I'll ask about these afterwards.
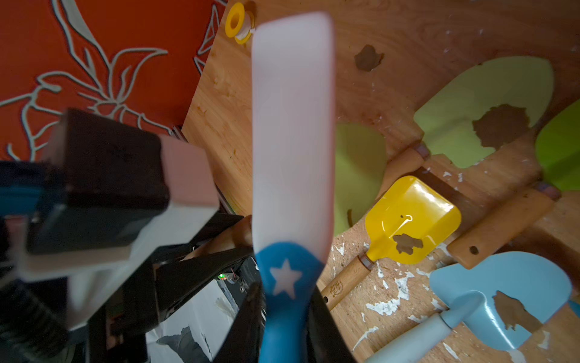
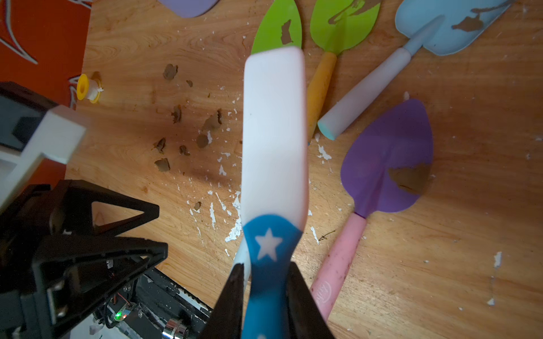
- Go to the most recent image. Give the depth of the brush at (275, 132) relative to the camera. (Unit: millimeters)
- 78 mm
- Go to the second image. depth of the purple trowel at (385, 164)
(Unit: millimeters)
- 192 mm
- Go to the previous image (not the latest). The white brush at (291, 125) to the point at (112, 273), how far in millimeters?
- 90 mm
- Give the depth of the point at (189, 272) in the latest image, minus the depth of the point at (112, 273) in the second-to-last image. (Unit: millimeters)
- 222 mm
